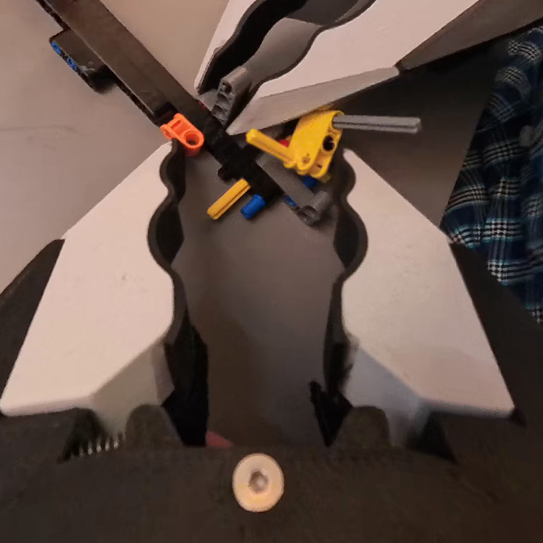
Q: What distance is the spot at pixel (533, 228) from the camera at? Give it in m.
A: 0.146
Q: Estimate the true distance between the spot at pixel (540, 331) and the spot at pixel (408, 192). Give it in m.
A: 0.110
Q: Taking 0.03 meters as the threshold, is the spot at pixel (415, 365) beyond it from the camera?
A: yep
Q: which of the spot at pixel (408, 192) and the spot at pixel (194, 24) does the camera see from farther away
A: spot at pixel (408, 192)
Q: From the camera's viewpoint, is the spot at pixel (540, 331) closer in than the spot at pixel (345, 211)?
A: yep
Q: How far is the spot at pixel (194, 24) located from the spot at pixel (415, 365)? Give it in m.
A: 0.150
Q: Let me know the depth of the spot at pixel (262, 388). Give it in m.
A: 0.149
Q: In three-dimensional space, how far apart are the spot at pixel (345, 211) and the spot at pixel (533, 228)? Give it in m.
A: 0.085
